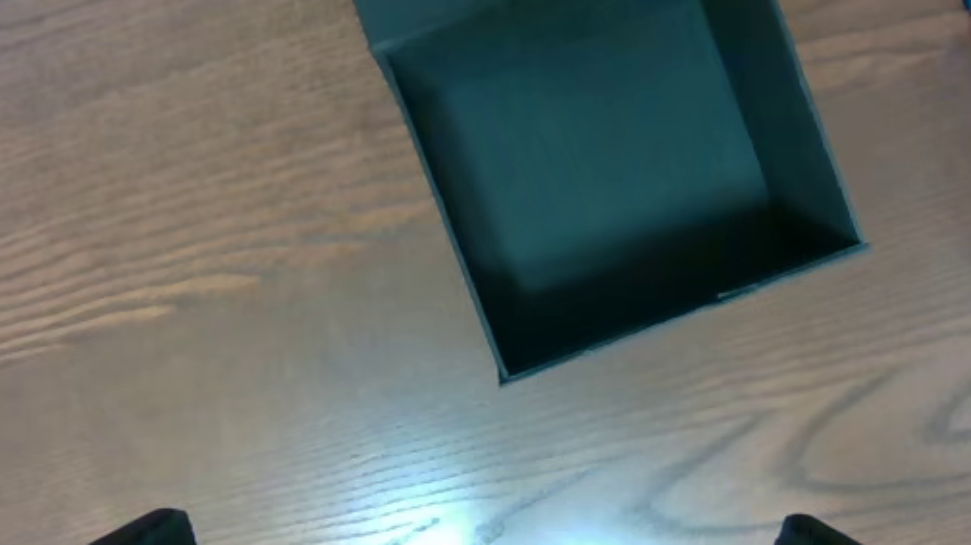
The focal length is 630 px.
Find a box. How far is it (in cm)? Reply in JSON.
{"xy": [603, 99], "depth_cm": 38.9}
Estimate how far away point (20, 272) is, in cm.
40.4
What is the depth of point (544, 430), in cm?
40.1
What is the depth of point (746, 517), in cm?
40.1
